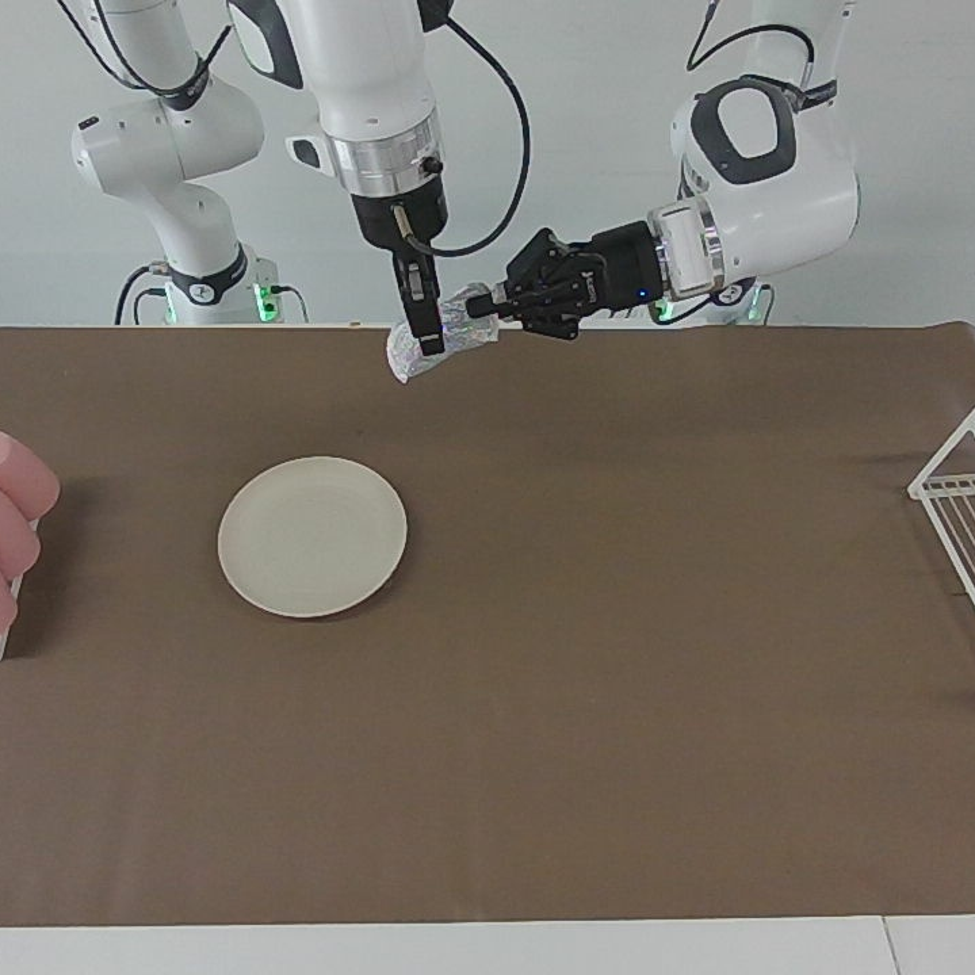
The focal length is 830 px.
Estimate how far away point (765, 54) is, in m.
0.848
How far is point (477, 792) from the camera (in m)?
0.856
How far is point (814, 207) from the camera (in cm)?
70.5
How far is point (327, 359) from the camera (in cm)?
120.7
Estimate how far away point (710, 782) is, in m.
0.864
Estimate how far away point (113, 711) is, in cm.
89.6
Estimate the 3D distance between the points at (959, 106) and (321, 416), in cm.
146.2
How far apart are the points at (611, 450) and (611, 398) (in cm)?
9.5
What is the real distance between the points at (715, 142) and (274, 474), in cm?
63.7
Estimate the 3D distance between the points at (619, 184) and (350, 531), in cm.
113.6
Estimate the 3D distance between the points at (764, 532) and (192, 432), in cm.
75.7
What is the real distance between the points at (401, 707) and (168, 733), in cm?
24.7
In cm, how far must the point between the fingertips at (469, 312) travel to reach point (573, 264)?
10.8
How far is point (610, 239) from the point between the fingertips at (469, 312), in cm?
14.5
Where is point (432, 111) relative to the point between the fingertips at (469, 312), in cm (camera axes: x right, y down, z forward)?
-2.7, -10.9, -18.0
